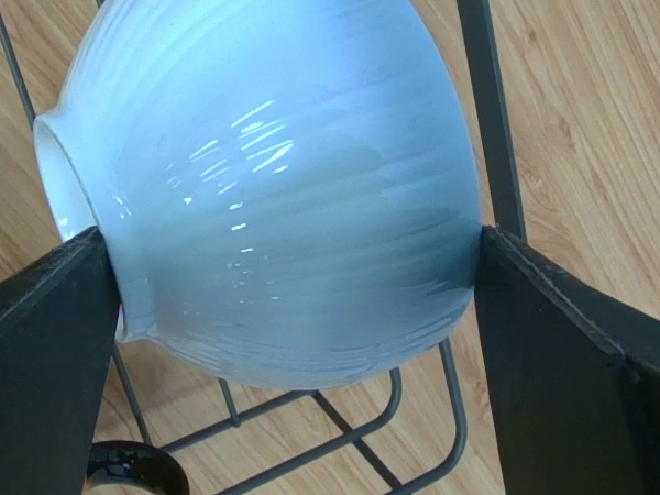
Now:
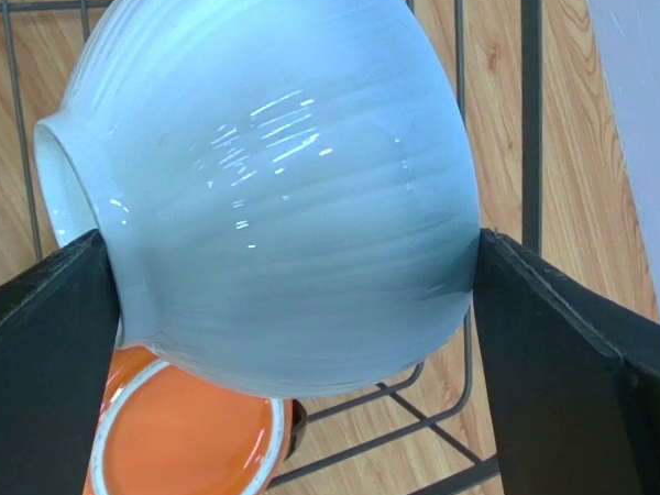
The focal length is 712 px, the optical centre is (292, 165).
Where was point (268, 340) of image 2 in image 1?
moved
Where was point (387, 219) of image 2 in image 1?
moved
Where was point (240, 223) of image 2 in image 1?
moved
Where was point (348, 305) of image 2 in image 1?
moved
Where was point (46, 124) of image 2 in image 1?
moved
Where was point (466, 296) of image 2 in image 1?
on the gripper
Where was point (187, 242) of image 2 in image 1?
moved
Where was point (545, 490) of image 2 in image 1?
on the gripper
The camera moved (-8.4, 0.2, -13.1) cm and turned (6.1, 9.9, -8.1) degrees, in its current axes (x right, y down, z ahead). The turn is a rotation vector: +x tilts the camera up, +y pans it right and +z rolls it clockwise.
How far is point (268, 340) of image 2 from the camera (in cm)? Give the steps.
Match in image 1: it moved, so can't triangulate
Depth ≈ 13.6 cm
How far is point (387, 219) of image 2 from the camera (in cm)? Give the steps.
Match in image 1: it moved, so can't triangulate
Depth ≈ 12.8 cm
